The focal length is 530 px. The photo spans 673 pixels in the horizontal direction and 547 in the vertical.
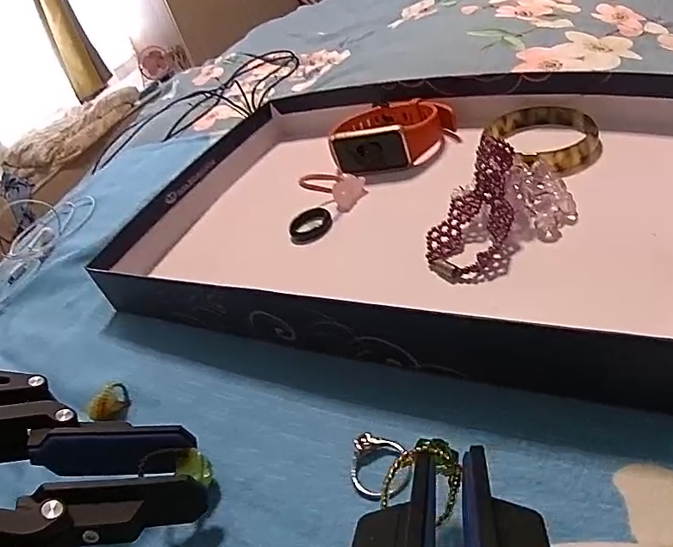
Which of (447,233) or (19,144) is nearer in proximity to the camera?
(447,233)

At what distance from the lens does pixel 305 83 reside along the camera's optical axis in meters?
0.877

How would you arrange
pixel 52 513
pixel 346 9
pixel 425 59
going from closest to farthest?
pixel 52 513 < pixel 425 59 < pixel 346 9

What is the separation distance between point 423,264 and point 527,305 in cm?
5.1

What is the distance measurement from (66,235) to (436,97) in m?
0.336

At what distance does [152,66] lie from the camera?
2.442 m

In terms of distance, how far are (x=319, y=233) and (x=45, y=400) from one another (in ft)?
0.490

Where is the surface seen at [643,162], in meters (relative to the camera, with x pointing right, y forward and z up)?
(0.142, 0.218, 0.057)

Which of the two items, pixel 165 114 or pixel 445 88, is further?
pixel 165 114

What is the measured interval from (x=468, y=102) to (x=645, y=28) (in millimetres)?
494

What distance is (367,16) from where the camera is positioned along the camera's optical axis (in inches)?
40.53

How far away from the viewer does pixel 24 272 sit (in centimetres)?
41.9

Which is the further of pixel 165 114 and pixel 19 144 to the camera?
pixel 19 144

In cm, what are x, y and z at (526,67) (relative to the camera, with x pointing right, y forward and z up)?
(17.8, 47.7, 21.1)

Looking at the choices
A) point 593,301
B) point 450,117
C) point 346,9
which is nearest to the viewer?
point 593,301

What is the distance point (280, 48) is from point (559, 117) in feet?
3.253

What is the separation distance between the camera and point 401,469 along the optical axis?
146mm

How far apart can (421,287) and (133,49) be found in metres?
2.884

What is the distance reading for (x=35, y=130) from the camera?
2.132 meters

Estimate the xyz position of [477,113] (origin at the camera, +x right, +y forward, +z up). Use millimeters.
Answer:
(79, 292, 95)

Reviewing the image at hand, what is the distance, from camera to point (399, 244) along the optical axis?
0.764ft

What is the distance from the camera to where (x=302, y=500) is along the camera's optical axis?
0.502 feet

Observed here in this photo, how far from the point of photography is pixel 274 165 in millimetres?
354
